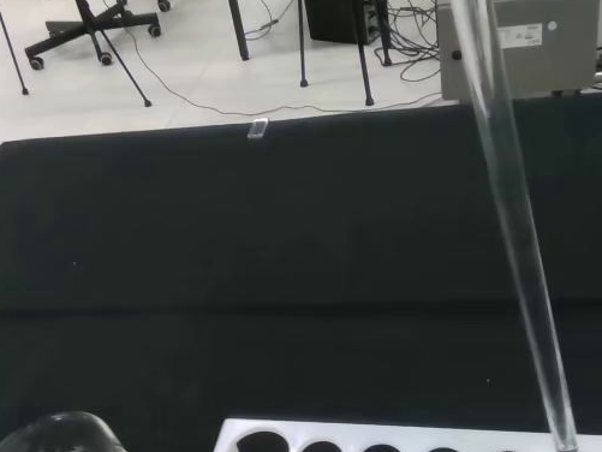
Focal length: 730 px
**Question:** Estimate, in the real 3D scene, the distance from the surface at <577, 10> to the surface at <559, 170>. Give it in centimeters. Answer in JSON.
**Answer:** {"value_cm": 159.2}

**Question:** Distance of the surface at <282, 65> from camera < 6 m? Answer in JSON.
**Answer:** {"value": true}

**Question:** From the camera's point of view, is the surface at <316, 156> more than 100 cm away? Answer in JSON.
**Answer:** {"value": false}

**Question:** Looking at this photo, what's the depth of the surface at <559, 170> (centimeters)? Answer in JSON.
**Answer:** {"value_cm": 67.6}

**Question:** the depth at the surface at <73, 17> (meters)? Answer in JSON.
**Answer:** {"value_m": 4.077}

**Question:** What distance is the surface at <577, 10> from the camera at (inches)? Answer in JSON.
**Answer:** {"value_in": 81.5}

